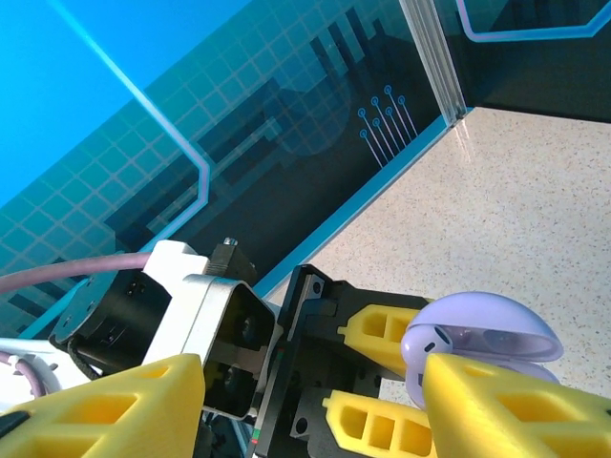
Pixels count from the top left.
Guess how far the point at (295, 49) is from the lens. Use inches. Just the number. 25.6
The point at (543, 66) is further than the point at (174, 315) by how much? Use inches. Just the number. 18.9
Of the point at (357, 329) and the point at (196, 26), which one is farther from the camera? point at (196, 26)
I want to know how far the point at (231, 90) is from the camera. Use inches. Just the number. 24.7
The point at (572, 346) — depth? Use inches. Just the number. 16.1
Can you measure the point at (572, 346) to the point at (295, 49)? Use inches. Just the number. 23.5
